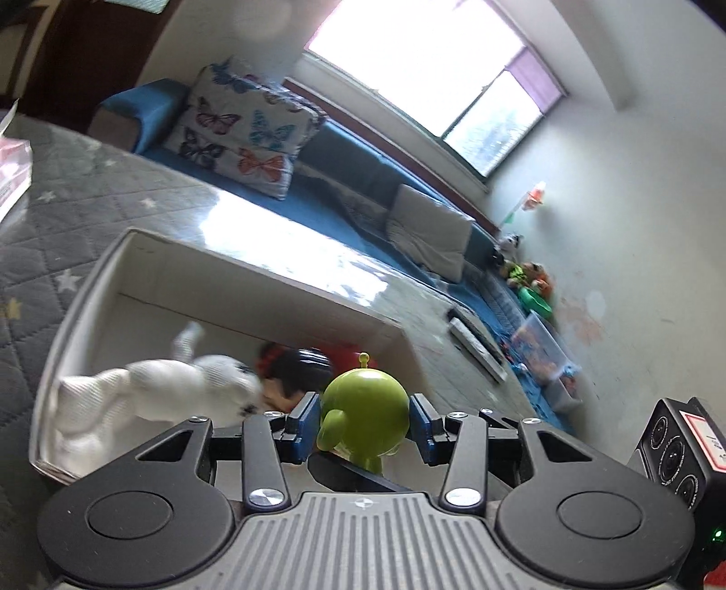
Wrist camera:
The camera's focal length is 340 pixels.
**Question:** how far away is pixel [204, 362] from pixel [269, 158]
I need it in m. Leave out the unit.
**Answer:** 1.387

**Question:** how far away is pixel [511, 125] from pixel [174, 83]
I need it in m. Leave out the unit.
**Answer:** 2.726

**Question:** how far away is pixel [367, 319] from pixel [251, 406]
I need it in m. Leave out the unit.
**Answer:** 0.153

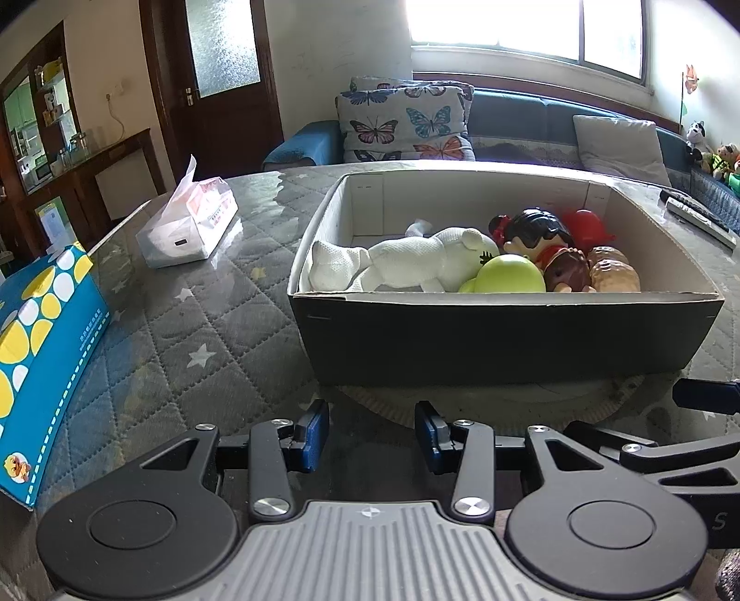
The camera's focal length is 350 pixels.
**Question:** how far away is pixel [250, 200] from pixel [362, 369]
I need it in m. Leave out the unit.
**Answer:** 0.386

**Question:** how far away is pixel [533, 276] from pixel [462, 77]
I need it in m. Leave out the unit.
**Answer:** 2.253

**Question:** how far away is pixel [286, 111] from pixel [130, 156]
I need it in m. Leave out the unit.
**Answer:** 1.199

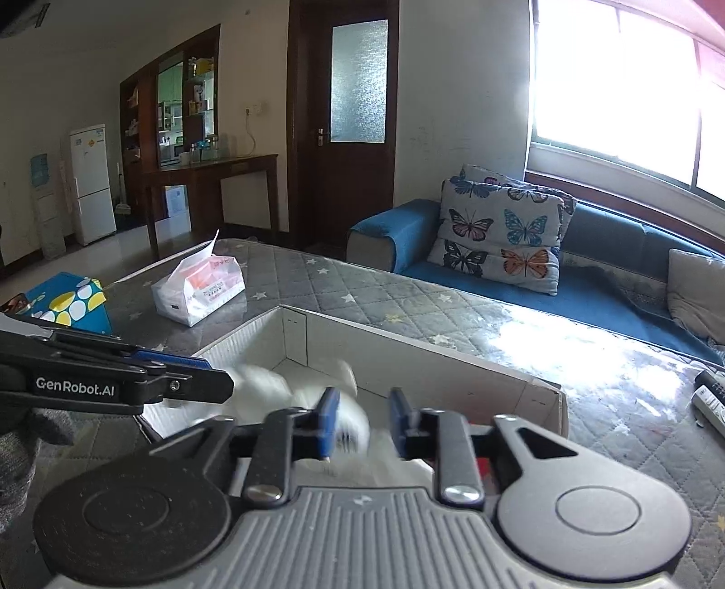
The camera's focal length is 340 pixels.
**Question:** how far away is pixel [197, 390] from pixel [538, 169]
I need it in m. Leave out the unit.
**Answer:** 2.439

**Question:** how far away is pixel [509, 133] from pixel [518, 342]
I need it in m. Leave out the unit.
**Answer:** 1.613

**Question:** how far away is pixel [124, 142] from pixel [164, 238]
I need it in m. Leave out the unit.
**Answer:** 1.996

